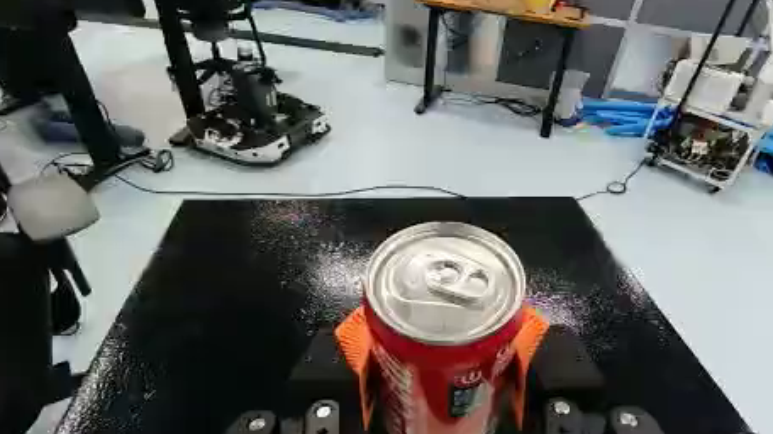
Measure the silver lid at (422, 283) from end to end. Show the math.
Physical span ≈ 5.4 cm
Edges: (367, 283), (524, 283)
Span in the image = 524 - 367 = 157 px
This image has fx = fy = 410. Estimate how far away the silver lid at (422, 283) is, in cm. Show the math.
Depth = focal length · physical span / span in the image = 410 · 5.4 / 157 = 14.1 cm
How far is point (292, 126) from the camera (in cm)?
220.0
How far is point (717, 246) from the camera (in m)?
1.991
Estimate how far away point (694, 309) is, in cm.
161.9
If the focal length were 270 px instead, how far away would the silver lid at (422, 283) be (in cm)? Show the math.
Depth = focal length · physical span / span in the image = 270 · 5.4 / 157 = 9.3 cm
